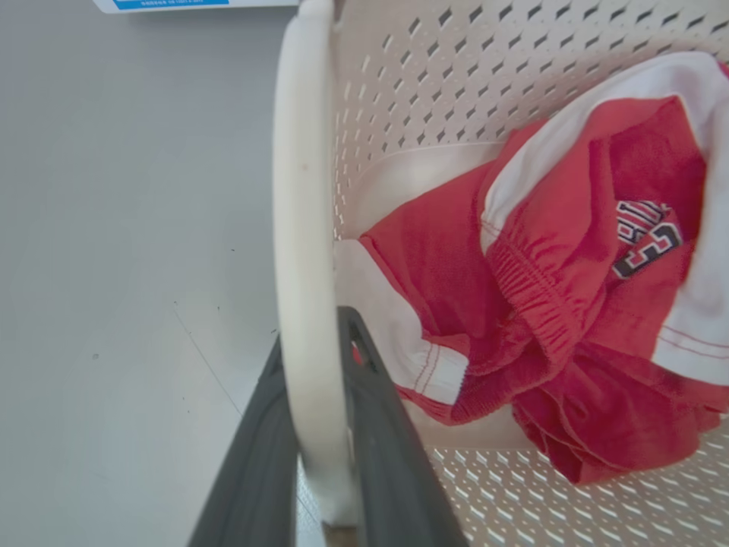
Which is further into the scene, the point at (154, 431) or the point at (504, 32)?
the point at (154, 431)

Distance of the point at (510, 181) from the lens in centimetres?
17.3 centimetres

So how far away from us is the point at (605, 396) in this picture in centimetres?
17.7 centimetres

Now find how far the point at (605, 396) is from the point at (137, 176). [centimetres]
28.1 centimetres

